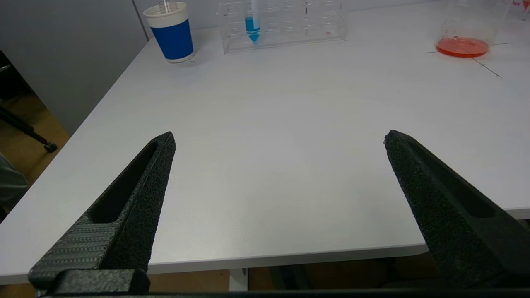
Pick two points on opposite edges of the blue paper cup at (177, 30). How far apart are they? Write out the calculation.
Physical size ≈ 6.5 cm
Opposite edges: (155, 37), (190, 27)
Size in the image = √((190 − 155)² + (37 − 27)²) = 36 px
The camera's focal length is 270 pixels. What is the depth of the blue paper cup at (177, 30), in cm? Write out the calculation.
Distance = focal length × physical size ÷ size in the image = 270 × 6.5 ÷ 36 = 48.8 cm
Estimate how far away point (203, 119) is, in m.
0.366
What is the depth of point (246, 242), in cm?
22.5
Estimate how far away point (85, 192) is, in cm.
29.1
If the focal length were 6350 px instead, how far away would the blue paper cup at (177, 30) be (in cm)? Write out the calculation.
Distance = focal length × physical size ÷ size in the image = 6350 × 6.5 ÷ 36 = 1146.5 cm
